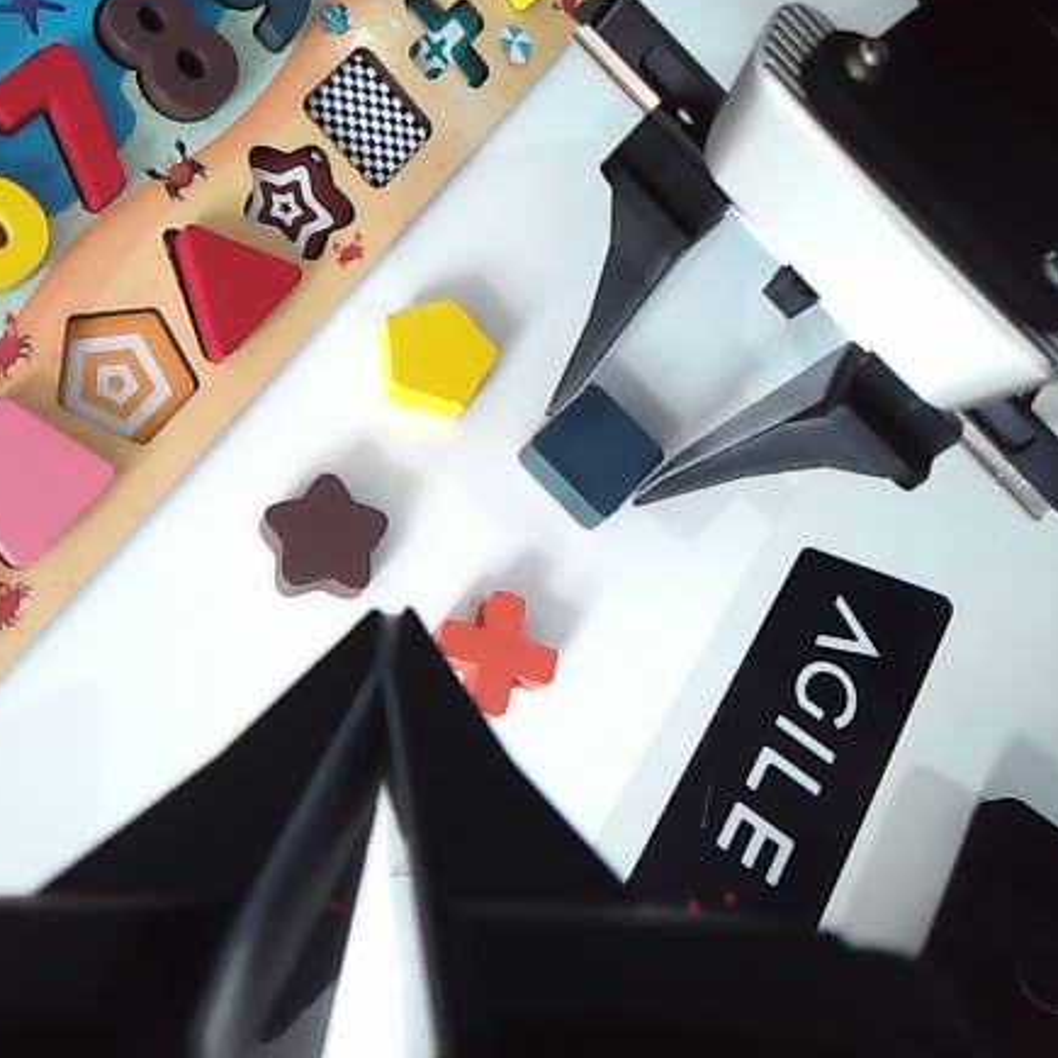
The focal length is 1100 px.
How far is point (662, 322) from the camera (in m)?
0.364
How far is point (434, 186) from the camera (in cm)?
34.4
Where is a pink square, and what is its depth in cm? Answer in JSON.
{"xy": [23, 477], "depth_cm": 26.5}
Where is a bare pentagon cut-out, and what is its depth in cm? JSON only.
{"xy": [125, 373], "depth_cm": 29.0}
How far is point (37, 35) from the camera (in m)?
0.286
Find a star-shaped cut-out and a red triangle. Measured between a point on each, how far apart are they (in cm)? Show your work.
Star-shaped cut-out: pixel (297, 198), depth ~ 32.1 cm
Red triangle: pixel (229, 288), depth ~ 29.6 cm
Gap in the image plane ~ 3.4 cm
Depth gap = 32.1 - 29.6 = 2.5 cm
Straight-line distance = sqrt(gap in the image plane**2 + depth gap**2) = sqrt(3.4**2 + 2.5**2) = 4.2 cm
